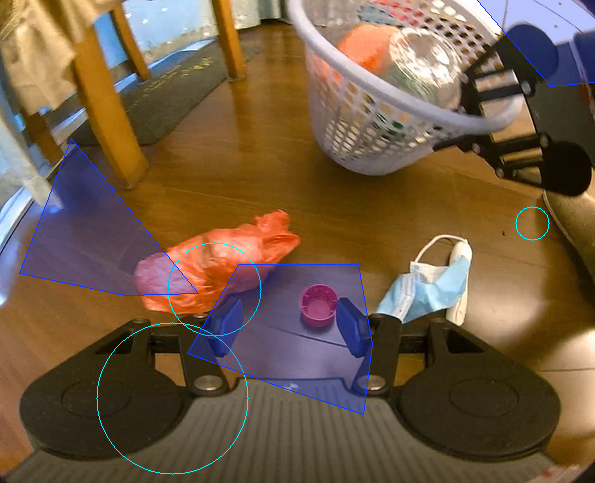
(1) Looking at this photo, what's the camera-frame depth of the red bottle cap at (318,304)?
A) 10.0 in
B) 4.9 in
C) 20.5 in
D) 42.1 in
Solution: A
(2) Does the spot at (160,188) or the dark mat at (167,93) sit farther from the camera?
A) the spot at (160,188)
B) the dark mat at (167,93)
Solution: B
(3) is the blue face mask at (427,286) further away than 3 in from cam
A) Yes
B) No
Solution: A
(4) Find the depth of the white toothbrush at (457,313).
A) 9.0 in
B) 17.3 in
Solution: A
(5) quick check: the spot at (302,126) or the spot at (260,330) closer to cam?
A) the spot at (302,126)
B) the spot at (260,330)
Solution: B
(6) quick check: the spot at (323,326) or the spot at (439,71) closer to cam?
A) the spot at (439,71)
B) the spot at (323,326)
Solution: A
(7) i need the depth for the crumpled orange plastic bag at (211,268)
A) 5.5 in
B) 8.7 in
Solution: B
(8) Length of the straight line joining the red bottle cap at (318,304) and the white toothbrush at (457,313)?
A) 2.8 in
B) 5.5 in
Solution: B
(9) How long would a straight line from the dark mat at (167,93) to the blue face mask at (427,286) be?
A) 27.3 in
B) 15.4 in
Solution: A
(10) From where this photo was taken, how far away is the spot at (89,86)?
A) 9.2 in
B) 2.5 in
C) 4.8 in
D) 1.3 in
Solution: A
